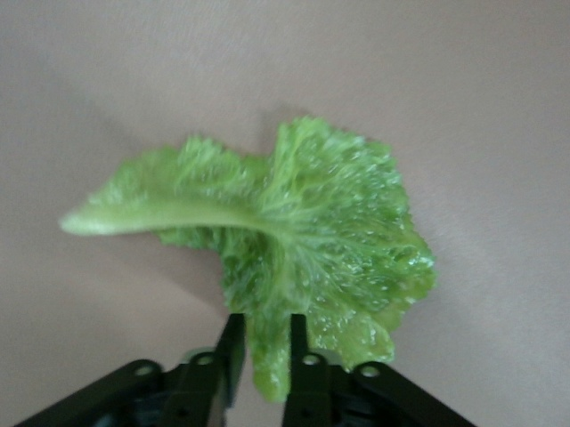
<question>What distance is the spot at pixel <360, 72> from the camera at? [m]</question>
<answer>0.161 m</answer>
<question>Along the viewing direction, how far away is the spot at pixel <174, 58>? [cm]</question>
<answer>15.5 cm</answer>
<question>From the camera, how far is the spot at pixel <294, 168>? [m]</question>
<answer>0.162 m</answer>
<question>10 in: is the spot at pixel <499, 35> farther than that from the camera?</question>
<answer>nope</answer>
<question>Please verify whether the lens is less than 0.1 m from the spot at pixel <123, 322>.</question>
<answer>nope</answer>
